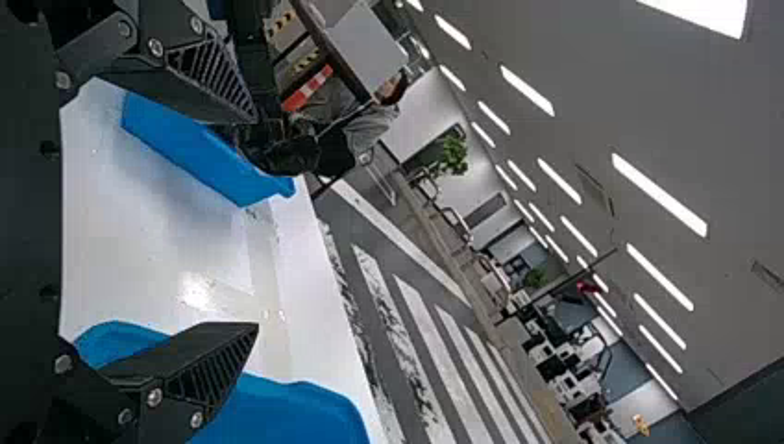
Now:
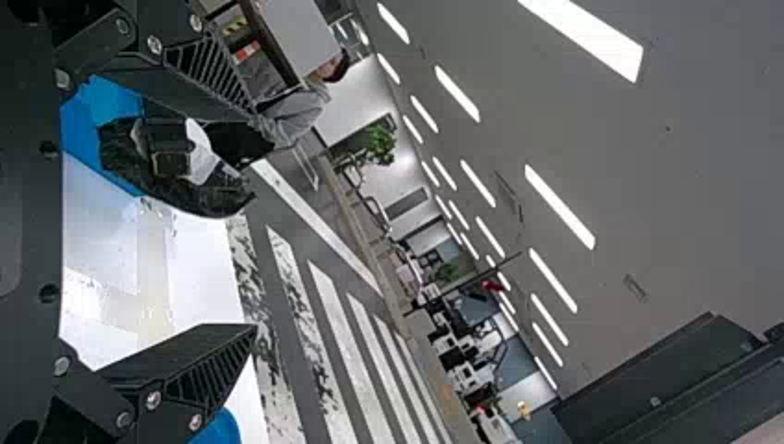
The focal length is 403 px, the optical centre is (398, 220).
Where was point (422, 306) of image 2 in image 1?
[513, 314]
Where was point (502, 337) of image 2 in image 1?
[604, 343]
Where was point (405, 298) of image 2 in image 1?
[494, 307]
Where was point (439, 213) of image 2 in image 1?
[520, 217]
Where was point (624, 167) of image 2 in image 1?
[735, 139]
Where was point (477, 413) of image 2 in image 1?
[587, 427]
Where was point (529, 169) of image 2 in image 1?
[618, 158]
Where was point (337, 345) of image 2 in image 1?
[431, 357]
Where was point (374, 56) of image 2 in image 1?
[436, 68]
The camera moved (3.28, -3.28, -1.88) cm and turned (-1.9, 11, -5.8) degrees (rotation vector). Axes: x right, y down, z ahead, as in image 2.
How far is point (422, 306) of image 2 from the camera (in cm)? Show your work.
Same point in image 1: (513, 314)
Lens distortion: small
Without the rotation = (513, 314) rotated by (1.9, -11, 5.8) degrees = (423, 304)
Disparity in y = 304 − 306 = -2 px, too small to triangulate
Depth by eye ≈ 736.0 cm
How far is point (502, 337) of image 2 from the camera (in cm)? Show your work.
Same point in image 1: (604, 343)
Lens distortion: small
Without the rotation = (604, 343) rotated by (1.9, -11, 5.8) degrees = (501, 335)
Disparity in y = 335 − 337 = -2 px, too small to triangulate
Depth by eye ≈ 1012.8 cm
